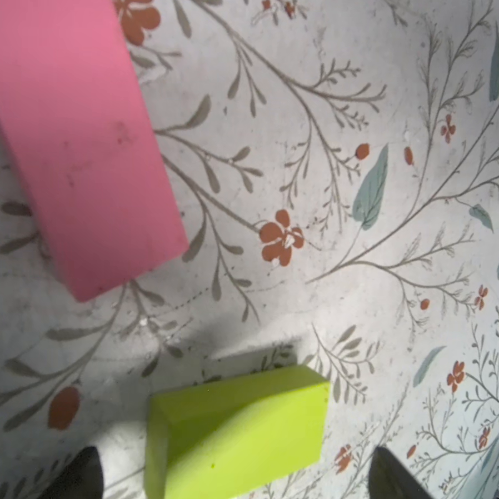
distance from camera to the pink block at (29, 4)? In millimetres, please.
67 millimetres.
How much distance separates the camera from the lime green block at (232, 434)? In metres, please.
0.11 metres.
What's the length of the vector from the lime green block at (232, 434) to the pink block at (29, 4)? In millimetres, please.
107 millimetres.
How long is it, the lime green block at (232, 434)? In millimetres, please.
61 millimetres.
